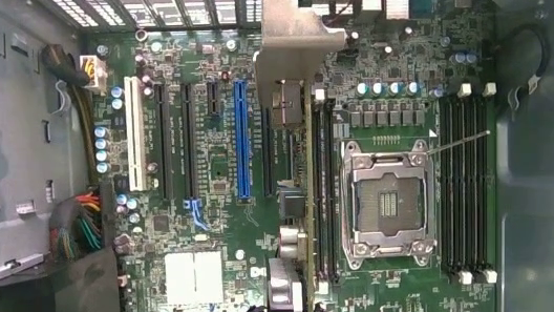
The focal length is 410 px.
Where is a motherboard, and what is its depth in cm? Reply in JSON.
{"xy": [201, 171], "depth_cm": 33.1}
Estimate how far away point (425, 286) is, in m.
0.343
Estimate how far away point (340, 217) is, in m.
0.335
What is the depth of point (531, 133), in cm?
29.9
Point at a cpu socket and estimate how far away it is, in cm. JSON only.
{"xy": [386, 187], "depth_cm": 33.4}
